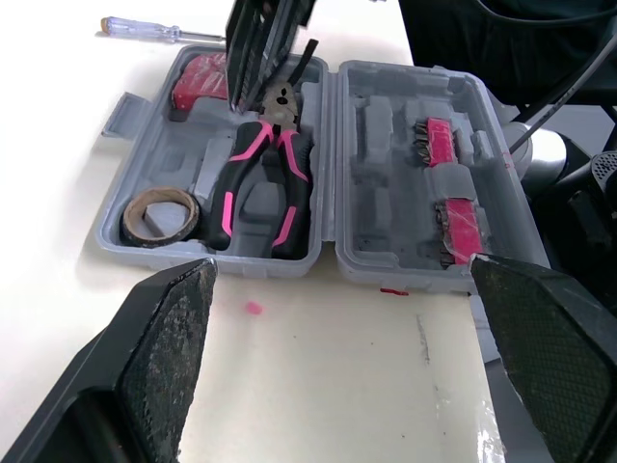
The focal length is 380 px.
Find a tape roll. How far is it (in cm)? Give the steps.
Location: (133, 212)
Opposite edges: (122, 217), (199, 217)
Apparent size = 199 - 122 = 77 px
True size ≈ 4.2 cm
Distance = focal length · true size / apparent size = 380 · 4.2 / 77 = 20.7 cm
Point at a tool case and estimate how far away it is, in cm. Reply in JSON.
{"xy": [376, 195], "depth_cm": 24.5}
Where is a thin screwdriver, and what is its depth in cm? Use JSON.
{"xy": [114, 26], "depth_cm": 33.0}
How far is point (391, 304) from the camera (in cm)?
21.1
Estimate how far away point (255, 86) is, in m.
0.212
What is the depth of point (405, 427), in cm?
17.8
